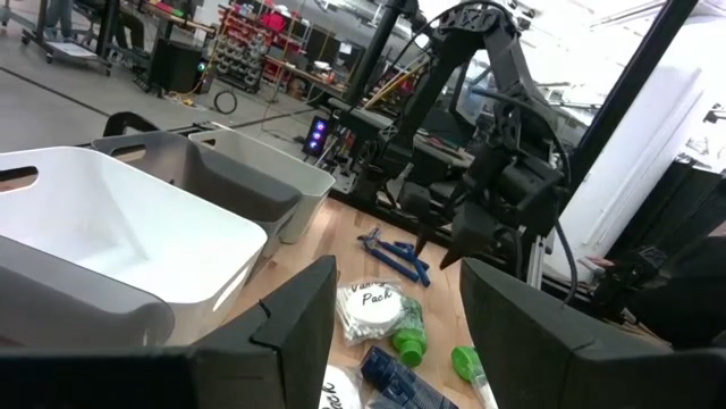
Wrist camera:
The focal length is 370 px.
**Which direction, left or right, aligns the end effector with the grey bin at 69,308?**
left

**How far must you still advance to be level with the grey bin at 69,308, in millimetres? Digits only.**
76

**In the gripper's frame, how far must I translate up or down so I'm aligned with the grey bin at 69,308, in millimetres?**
down: 68

